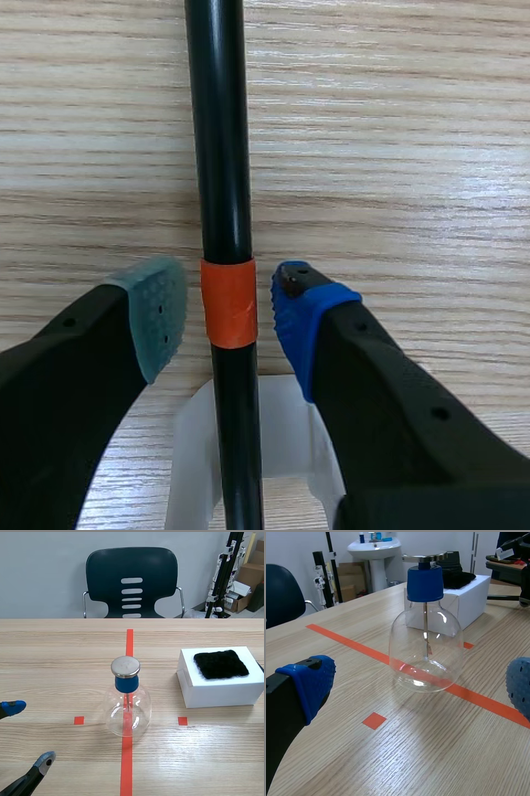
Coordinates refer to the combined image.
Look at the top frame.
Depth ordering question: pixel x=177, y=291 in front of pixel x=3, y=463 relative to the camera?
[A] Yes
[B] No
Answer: [B] No
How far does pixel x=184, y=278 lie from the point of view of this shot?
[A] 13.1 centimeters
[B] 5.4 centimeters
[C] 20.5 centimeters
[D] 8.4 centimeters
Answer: [A] 13.1 centimeters
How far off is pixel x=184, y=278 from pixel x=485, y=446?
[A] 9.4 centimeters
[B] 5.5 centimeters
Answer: [A] 9.4 centimeters
